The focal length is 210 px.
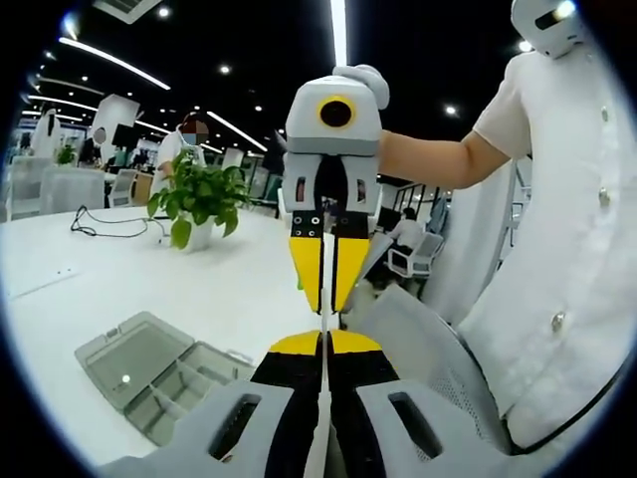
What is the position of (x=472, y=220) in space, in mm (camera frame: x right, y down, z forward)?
(1631, -192, 1864)

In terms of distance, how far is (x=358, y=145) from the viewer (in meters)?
0.159

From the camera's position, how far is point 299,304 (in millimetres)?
500

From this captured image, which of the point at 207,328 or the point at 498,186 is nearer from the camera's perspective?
the point at 207,328

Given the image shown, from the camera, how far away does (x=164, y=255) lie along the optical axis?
487 millimetres

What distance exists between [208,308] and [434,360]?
15.65 inches

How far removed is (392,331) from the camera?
28.8cm

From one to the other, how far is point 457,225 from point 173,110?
6.306 m

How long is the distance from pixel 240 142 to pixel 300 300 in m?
5.593

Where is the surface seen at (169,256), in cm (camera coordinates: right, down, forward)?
(-44.9, 5.4, 49.6)

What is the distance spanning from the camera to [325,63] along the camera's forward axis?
236.6 cm

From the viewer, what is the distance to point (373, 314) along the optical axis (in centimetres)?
36.0

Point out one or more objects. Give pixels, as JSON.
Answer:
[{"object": "box", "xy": [159, 374]}]

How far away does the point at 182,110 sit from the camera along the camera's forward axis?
3600mm

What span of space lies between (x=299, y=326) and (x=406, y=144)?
0.385 m

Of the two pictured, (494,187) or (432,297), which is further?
(432,297)

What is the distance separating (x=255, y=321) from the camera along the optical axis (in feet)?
1.231

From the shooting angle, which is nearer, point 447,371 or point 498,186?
point 447,371
